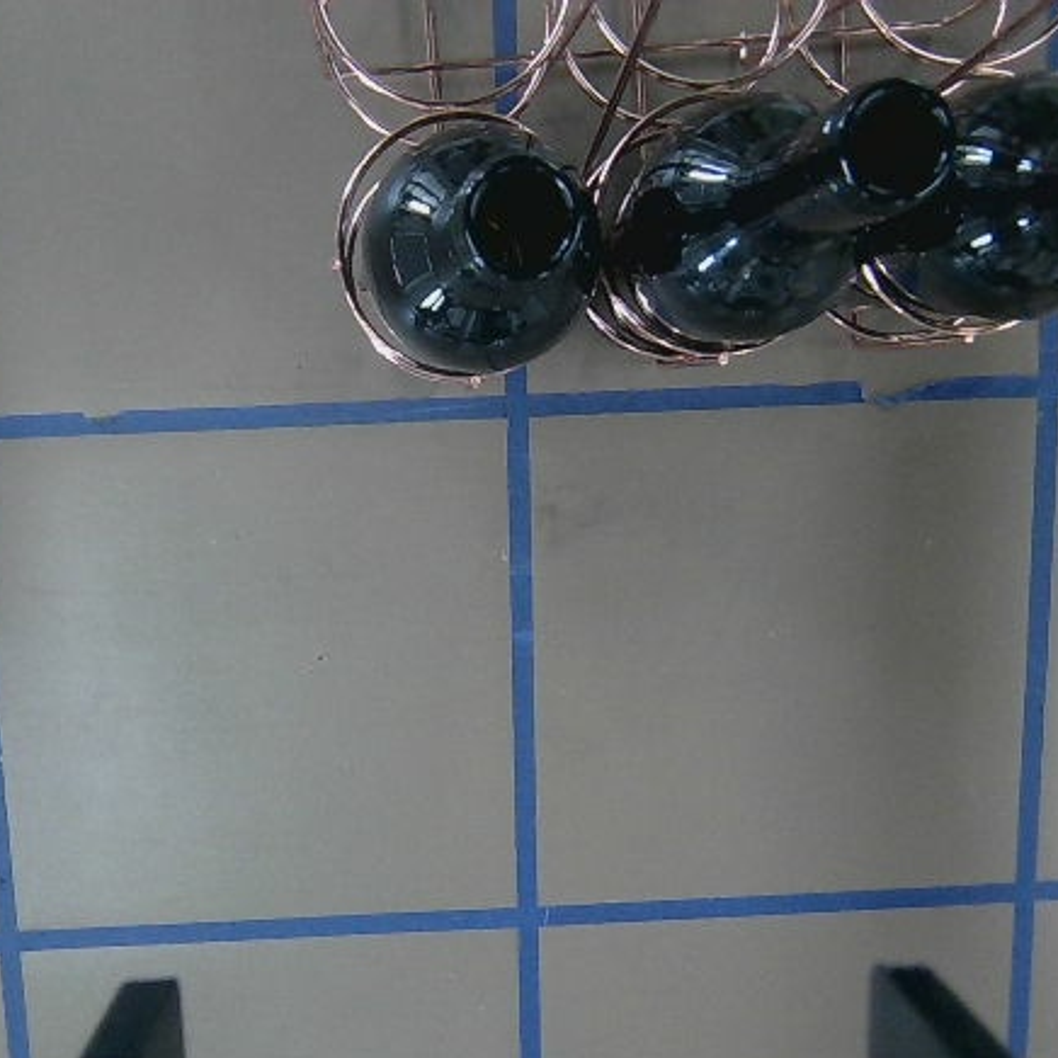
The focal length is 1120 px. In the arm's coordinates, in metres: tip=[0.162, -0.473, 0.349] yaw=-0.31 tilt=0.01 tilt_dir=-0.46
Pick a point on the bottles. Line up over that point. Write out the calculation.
Bottles: at (464, 231)
Going straight down, the gripper lands at: (454, 637)
Offset right in the image ≈ -0.003 m
Offset up in the image ≈ 0.125 m
Image right, in the arm's axes = (cos(yaw), sin(yaw)) = (cos(-0.31), sin(-0.31)) = (0.952, -0.305)
Image up, in the arm's axes = (-sin(yaw), cos(yaw)) = (0.305, 0.952)
Move = offset right × image right + offset up × image up = -0.003 × (0.952, -0.305) + 0.125 × (0.305, 0.952) = (0.035, 0.120) m
Goal = tip + move = (0.162, -0.473) + (0.035, 0.120) = (0.197, -0.353) m
Distance to move = √(0.035² + 0.120²) = 0.125 m
Lined up already (within 0.02 m)? 0.125 ≥ 0.02, so no
